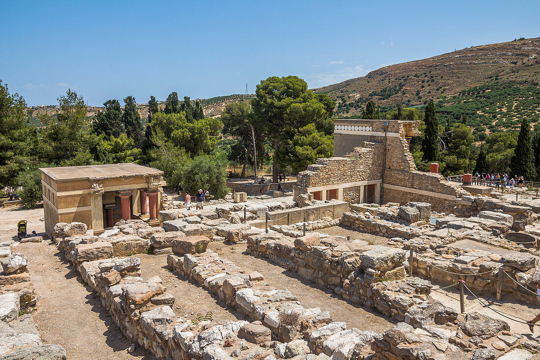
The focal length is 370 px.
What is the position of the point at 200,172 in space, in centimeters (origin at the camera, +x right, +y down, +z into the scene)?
(-540, -61, 2841)

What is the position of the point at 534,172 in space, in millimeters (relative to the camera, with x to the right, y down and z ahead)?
(22287, -621, 30812)

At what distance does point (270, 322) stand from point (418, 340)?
240 centimetres

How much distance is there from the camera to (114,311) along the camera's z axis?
757cm

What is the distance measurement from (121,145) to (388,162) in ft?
87.8

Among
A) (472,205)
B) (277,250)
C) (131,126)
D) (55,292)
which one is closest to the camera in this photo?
(55,292)

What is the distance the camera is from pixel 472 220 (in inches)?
526

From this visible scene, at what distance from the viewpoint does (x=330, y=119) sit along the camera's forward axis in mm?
36062

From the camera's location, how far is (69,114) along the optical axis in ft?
97.8

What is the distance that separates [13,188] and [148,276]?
2563cm

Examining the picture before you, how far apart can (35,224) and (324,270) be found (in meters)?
16.6

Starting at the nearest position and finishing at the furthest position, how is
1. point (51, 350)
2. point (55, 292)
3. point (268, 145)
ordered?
point (51, 350)
point (55, 292)
point (268, 145)

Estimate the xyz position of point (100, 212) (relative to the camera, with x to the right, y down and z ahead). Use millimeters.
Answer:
(-6948, 1351, 15016)

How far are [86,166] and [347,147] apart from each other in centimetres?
1470

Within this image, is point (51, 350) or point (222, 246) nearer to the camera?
point (51, 350)

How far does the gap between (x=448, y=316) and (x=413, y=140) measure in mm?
29460

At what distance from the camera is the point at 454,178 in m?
31.7

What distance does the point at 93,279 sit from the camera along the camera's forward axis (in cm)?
895

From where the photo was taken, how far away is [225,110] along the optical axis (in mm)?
42375

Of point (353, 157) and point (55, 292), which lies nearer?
point (55, 292)

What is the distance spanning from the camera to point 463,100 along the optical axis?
73438 mm

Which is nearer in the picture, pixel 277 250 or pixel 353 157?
pixel 277 250

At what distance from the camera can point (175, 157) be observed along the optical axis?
109ft
